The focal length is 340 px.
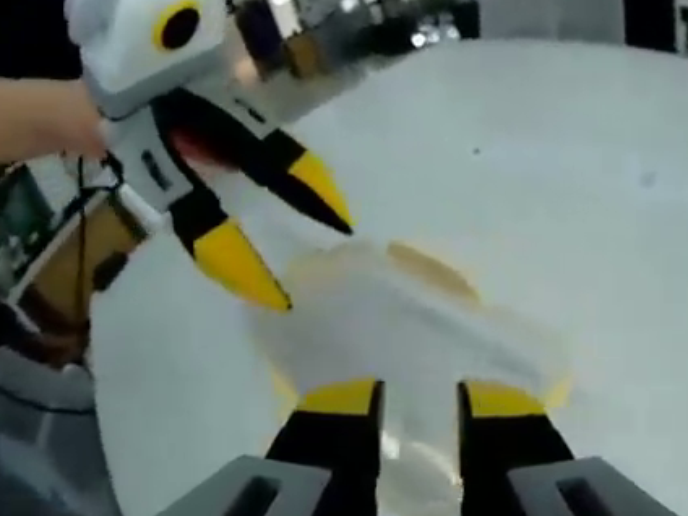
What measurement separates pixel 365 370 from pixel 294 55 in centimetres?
560.8

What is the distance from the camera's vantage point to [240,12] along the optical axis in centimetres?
457.7

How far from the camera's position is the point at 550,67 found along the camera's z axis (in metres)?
0.502

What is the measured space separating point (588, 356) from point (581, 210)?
0.147 meters

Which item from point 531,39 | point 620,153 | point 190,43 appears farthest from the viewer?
point 531,39

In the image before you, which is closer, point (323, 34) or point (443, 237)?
point (443, 237)

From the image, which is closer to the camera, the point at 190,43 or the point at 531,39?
the point at 190,43

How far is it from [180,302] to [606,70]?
0.790m

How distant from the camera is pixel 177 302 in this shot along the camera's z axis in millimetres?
415

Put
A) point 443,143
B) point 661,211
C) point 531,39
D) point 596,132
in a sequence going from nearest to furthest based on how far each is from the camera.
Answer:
point 661,211, point 596,132, point 443,143, point 531,39

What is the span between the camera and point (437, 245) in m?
0.302

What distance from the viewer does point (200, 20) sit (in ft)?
0.408

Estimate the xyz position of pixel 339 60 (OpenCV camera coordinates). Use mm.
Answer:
(-178, -2959, 4638)

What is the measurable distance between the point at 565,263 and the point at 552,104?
1.027 feet

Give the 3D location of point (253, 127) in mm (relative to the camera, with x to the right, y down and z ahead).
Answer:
(-52, -70, 176)

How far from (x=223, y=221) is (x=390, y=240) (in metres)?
0.209

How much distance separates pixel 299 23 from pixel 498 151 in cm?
566.0

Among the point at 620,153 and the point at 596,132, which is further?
the point at 596,132

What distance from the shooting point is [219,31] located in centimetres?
14.2

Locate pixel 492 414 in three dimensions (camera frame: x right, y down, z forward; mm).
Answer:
(39, 45, 83)

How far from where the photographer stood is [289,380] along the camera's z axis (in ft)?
0.876

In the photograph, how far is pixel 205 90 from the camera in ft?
0.553

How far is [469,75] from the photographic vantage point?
589 mm
